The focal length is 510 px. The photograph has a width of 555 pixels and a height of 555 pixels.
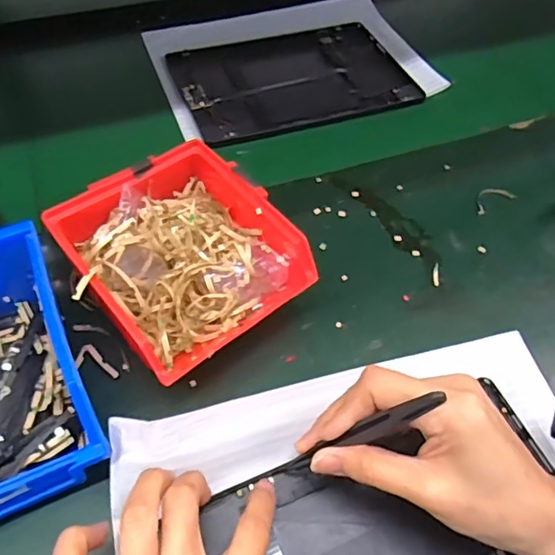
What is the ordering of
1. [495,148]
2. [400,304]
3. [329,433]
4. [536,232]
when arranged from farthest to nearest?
[495,148] > [536,232] > [400,304] > [329,433]

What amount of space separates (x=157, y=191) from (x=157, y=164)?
0.81 inches

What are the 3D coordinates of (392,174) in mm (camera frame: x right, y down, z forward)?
(99, -89, 443)

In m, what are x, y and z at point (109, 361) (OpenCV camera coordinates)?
(-0.108, 0.054, 0.328)

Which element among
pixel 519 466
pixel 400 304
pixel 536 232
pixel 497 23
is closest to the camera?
pixel 519 466

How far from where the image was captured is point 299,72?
1.811ft

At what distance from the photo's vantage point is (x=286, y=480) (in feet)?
0.973

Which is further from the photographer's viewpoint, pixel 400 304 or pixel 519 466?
pixel 400 304

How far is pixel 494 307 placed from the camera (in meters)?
0.377

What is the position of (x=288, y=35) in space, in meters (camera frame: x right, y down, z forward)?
(0.013, -0.278, 0.587)

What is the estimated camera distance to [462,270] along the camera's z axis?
39.5 cm

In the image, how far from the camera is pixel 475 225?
421mm

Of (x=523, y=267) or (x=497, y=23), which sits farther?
(x=497, y=23)

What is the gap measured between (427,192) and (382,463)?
26.0 centimetres

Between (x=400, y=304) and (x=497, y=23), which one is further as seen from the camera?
(x=497, y=23)

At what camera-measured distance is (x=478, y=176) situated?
0.452 meters

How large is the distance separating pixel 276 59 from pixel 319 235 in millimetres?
264

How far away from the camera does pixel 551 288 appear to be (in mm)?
391

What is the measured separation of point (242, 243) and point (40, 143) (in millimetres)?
266

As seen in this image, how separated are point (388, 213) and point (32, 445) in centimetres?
30.6

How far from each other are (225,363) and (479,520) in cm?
17.5

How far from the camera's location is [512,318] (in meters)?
0.371

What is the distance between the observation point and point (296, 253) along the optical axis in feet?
1.087
